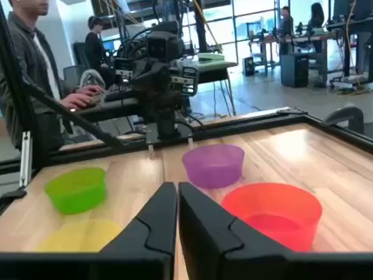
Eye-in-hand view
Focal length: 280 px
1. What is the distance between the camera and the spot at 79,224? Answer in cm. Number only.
44.5
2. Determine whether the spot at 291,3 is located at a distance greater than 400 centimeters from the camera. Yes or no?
Yes
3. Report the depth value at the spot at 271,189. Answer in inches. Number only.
16.4
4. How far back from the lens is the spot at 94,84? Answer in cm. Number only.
223.2
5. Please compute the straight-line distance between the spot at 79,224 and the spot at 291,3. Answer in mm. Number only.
5426
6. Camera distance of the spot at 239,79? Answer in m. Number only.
5.508
